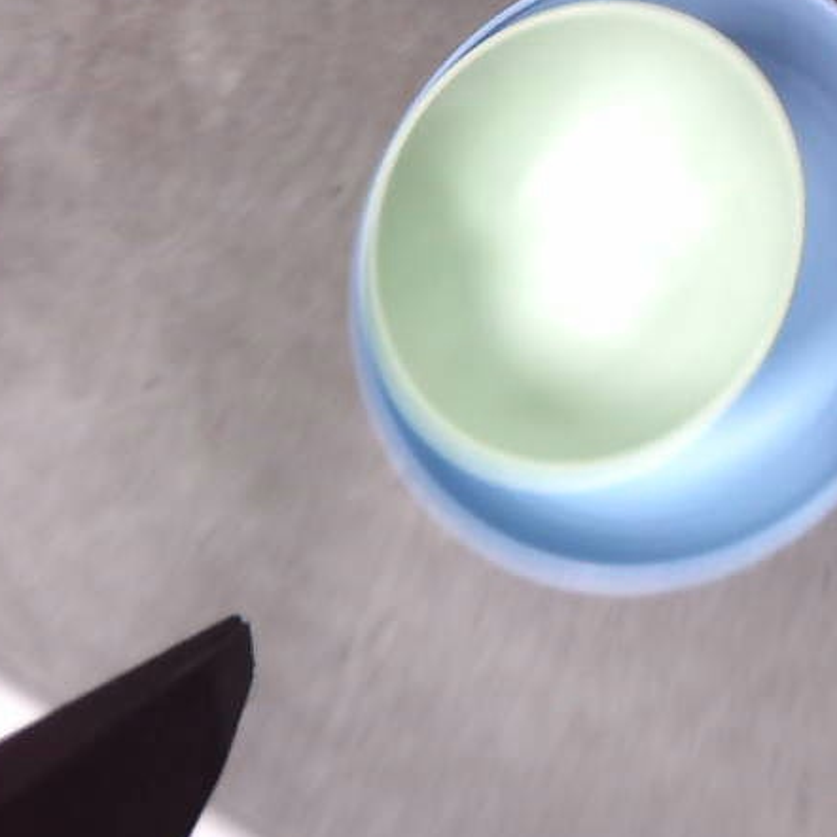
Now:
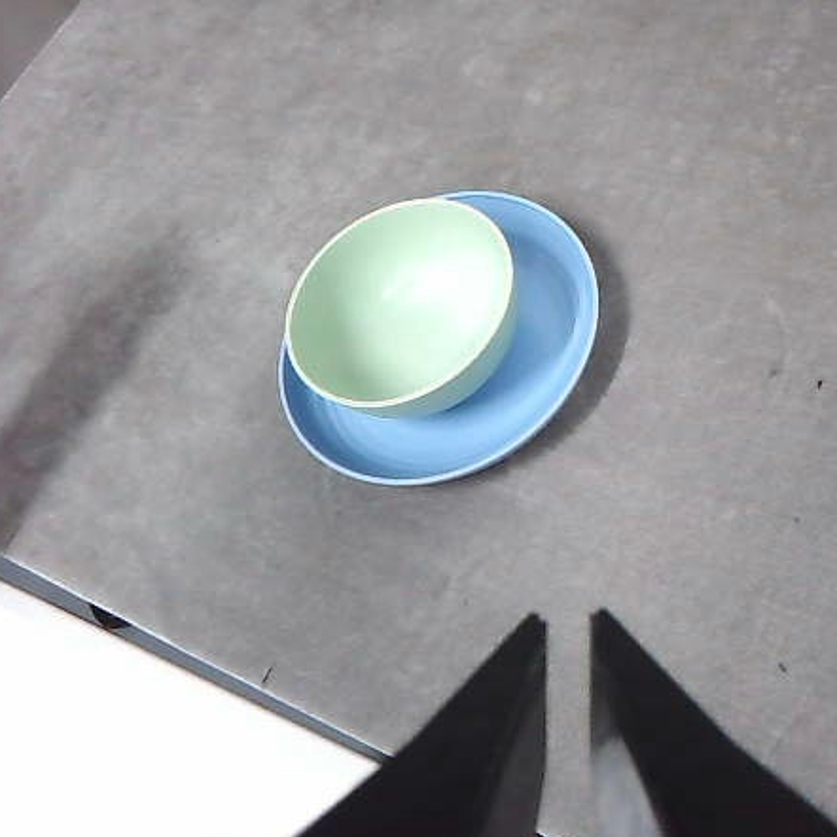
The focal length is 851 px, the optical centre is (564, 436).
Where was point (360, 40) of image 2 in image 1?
out of view
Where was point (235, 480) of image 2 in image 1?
[83, 483]
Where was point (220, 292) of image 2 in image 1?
[15, 196]
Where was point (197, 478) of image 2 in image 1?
[41, 479]
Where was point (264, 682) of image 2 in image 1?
hidden
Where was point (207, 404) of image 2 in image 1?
[31, 371]
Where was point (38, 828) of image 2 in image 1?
out of view
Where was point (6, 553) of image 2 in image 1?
out of view
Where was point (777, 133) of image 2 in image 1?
out of view
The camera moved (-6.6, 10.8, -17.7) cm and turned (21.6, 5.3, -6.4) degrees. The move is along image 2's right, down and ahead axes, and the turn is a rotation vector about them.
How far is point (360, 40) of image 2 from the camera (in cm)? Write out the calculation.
Match in image 1: out of view, so can't triangulate
Depth by eye ≈ 67.3 cm
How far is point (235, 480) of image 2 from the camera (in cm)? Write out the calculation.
Match in image 1: (83, 483)
Lens distortion: small
Without the rotation = (83, 483) rotated by (-21.6, -5.3, 6.4) degrees = (-99, 772)
Parallax in x = -99 − 235 = -334 px
Pixels from centre = -99 − 564 = -663 px
Depth = (focal length × move right − pixels from centre × move ahead) / parallax = (851 × (-6.6) − (-663) × (-17.7)) / (-334) = (-5616.6 − 11735.1) / (-334) = -17351.7 / (-334) = 52.0 cm
